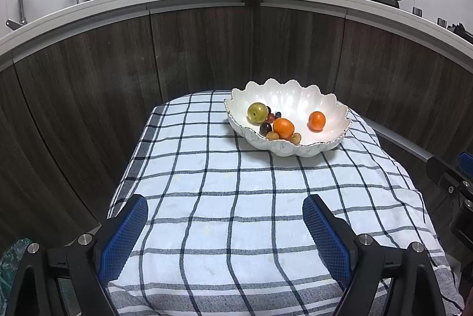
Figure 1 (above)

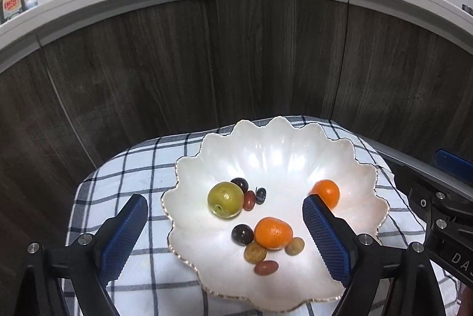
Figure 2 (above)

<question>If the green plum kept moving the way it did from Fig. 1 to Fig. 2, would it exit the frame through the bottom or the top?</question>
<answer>the bottom</answer>
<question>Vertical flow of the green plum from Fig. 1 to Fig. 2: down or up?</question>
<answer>down</answer>
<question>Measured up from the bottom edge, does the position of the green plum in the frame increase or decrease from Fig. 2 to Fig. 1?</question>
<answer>increase</answer>
